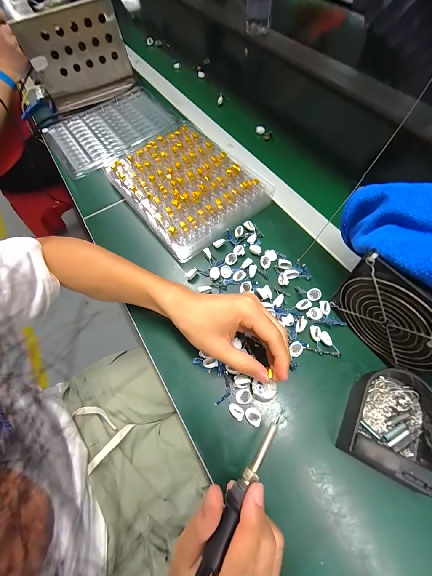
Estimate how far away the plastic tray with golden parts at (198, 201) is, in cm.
43.2
